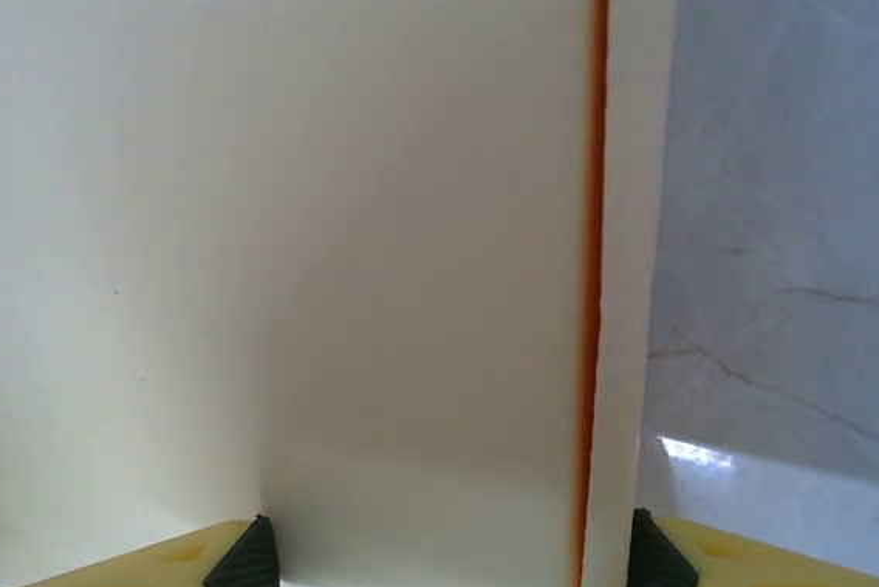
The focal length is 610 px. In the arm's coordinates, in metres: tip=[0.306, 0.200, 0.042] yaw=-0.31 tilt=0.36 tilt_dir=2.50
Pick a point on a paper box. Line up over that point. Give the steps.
Paper box: at (338, 226)
Going straight down, the gripper lands at: (448, 550)
Error right in the image ≈ -0.012 m
Error up in the image ≈ 0.050 m
Image right, in the arm's axes = (cos(yaw), sin(yaw)) = (cos(-0.31), sin(-0.31)) = (0.952, -0.305)
Image up, in the arm's axes = (-sin(yaw), cos(yaw)) = (0.305, 0.952)
Move = error right × image right + error up × image up = -0.012 × (0.952, -0.305) + 0.050 × (0.305, 0.952) = (0.004, 0.051) m
New position = tip + move = (0.306, 0.200) + (0.004, 0.051) = (0.310, 0.251) m
Length of the move = √(0.004² + 0.051²) = 0.051 m
Lined up before the move (within 0.02 m)? 0.051 ≥ 0.02, so no
